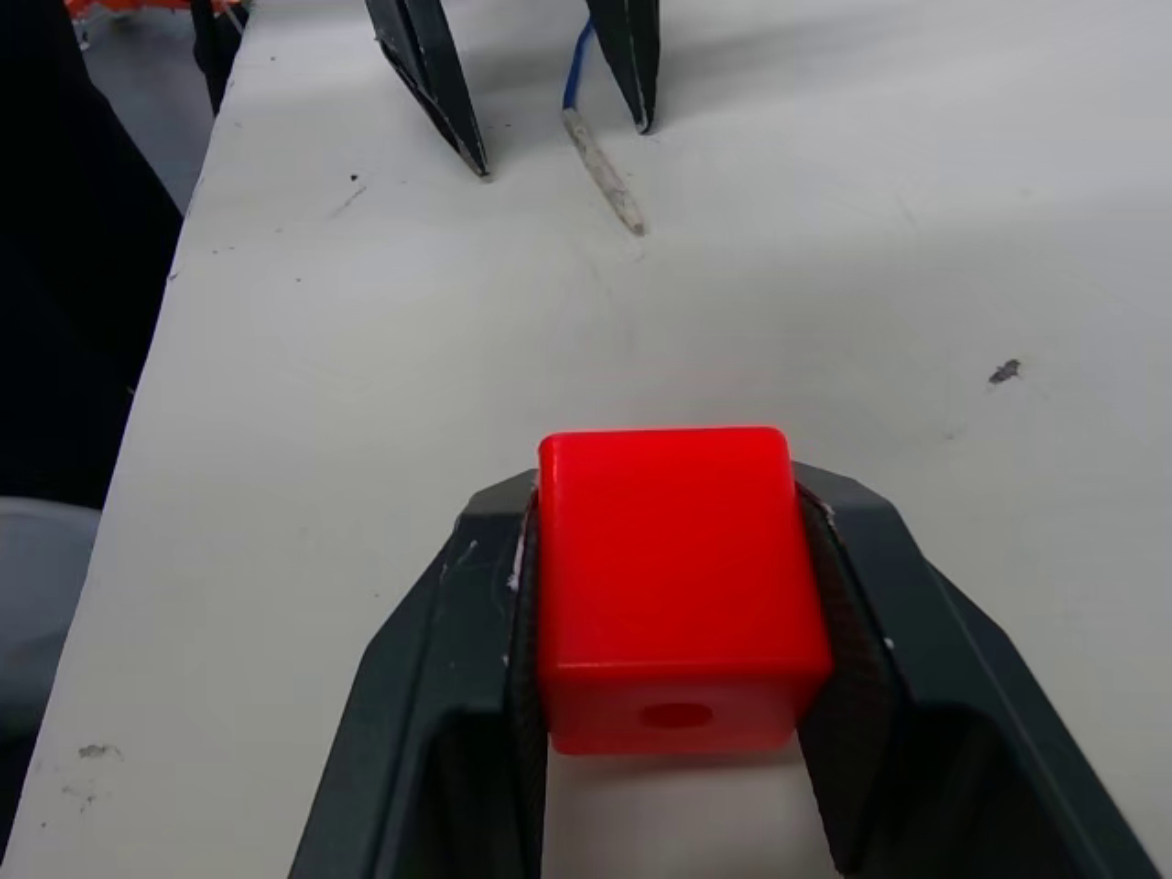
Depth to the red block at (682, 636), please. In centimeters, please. 6.9 cm
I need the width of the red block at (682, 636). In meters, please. 0.028 m
